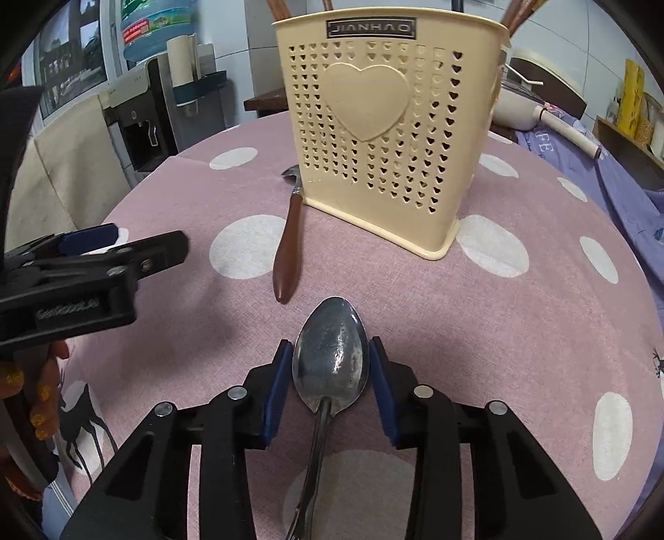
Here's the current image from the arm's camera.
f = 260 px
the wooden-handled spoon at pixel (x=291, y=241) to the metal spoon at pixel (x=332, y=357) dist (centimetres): 9
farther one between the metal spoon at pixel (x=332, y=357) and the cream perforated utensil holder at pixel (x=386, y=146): cream perforated utensil holder
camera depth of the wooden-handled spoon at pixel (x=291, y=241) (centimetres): 17
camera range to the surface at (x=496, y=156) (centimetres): 31
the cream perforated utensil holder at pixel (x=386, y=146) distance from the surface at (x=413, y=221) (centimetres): 5
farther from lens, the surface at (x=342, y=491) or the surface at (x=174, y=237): surface at (x=174, y=237)
